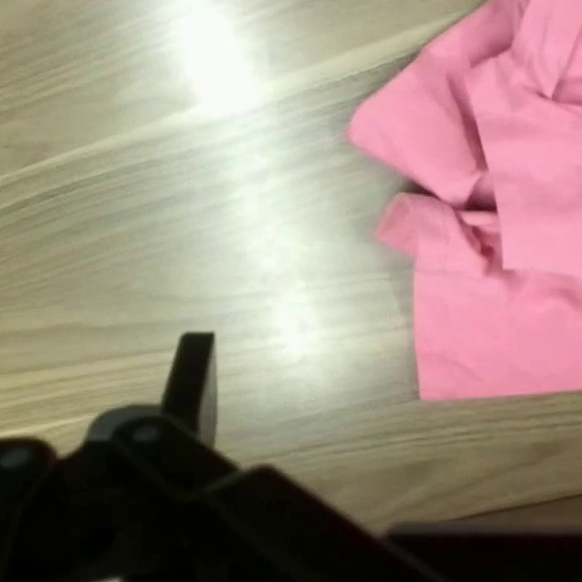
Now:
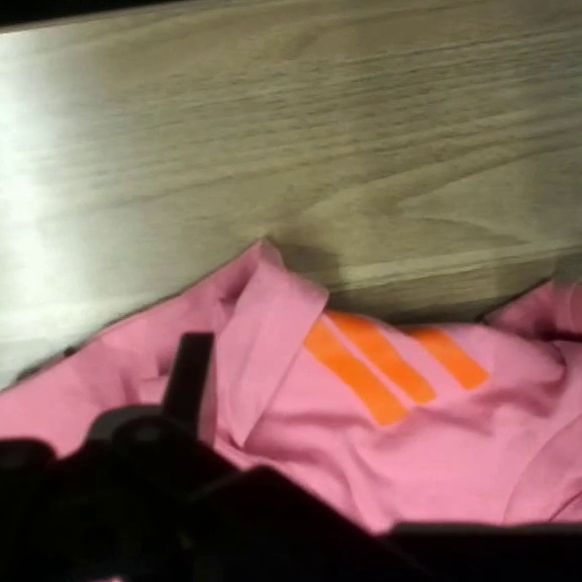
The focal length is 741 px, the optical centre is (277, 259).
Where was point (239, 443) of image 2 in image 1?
[548, 95]
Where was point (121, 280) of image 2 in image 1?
[435, 6]
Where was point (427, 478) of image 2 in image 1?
out of view
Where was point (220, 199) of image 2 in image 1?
out of view
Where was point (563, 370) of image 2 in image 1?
out of view
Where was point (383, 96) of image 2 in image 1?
out of view
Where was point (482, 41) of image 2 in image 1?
out of view
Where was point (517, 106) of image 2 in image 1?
out of view
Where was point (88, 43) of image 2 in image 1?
out of view
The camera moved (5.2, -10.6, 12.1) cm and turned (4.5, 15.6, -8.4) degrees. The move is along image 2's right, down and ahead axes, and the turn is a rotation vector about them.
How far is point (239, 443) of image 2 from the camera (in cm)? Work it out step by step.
Match in image 1: (548, 95)
Lens distortion: small
With the camera's turn undone = (548, 95) rotated by (-4.5, -15.6, 8.4) degrees = (349, 187)
Shift in y = 187 - 443 = -256 px
Pixels from centre = 187 - 259 = -72 px
Depth = (focal length × move down - pixels from centre × move ahead) / shift = (741 × (-10.6) - (-72) × 12.1) / (-256) = (-7854.6 - (-871.2)) / (-256) = -6983.4 / (-256) = 27.3 cm
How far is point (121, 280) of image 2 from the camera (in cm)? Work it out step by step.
Match in image 1: (435, 6)
Lens distortion: small
With the camera's turn undone = (435, 6) rotated by (-4.5, -15.6, 8.4) degrees = (260, 85)
Shift in y = 85 - 280 = -195 px
Pixels from centre = 85 - 259 = -174 px
Depth = (focal length × move down - pixels from centre × move ahead) / shift = (741 × (-10.6) - (-174) × 12.1) / (-195) = (-7854.6 - (-2105.4)) / (-195) = -5749.2 / (-195) = 29.5 cm
